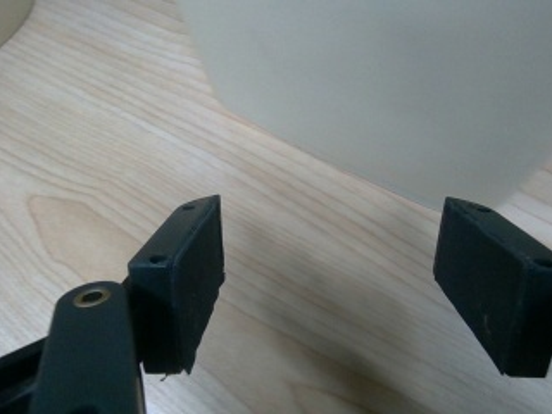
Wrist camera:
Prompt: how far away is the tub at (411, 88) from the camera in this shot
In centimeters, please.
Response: The tub at (411, 88) sits about 9.7 cm away.

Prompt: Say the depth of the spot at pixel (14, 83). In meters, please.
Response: That's 0.197 m.

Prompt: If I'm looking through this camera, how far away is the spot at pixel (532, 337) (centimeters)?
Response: Close to 6.6 cm.

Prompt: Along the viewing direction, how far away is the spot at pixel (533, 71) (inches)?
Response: That's 3.0 in.

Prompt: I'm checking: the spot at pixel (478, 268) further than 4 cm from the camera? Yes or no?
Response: yes

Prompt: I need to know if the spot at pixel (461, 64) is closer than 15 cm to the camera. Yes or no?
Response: yes

